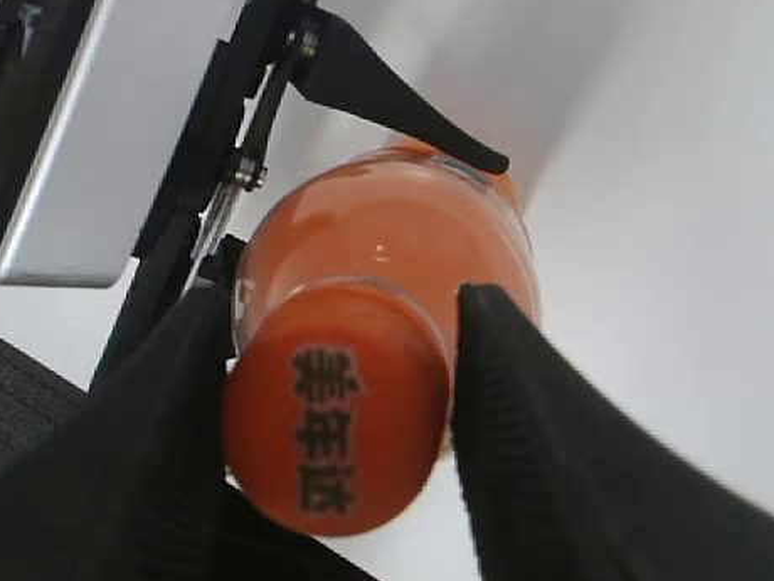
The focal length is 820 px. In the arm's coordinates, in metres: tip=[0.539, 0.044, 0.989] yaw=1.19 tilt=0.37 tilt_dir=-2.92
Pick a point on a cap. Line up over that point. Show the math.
Cap: pixel (335, 430)
Going straight down, the gripper lands at: (346, 351)
Gap right in the image ≈ 0.003 m
Gap up in the image ≈ -0.003 m
Image right, in the arm's axes = (cos(yaw), sin(yaw)) = (cos(1.19), sin(1.19)) = (0.372, 0.928)
Image up, in the arm's axes = (-sin(yaw), cos(yaw)) = (-0.928, 0.372)
Move = gap right · image right + gap up · image up = 0.003 · (0.372, 0.928) + (-0.003) · (-0.928, 0.372) = (0.004, 0.002) m
Goal = tip + move = (0.539, 0.044) + (0.004, 0.002) = (0.543, 0.046) m
Distance to move = √(0.004² + 0.002²) = 0.004 m
Lined up already (within 0.02 m)? 0.004 < 0.02, so yes
